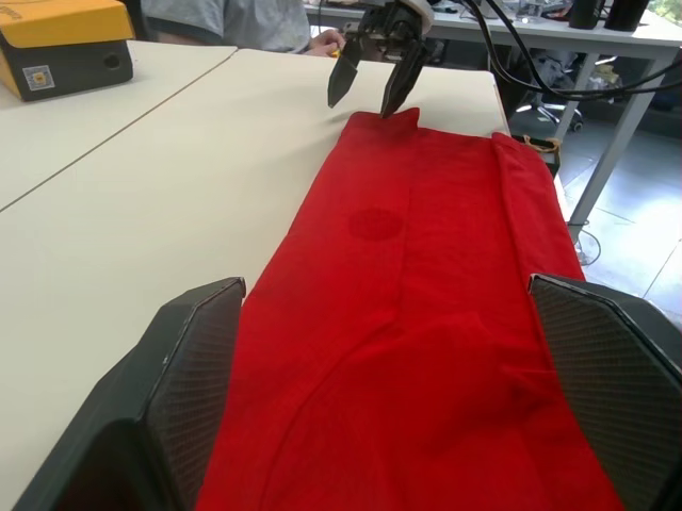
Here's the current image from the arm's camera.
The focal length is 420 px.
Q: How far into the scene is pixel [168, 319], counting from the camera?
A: 72 mm
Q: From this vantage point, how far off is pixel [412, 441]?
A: 175 mm
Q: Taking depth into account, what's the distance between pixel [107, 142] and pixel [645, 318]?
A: 453 mm
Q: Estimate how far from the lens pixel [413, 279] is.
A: 257 mm
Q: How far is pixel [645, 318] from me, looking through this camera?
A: 69 mm
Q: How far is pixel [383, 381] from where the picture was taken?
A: 197 mm
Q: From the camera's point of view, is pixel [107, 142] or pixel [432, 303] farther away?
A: Pixel [107, 142]
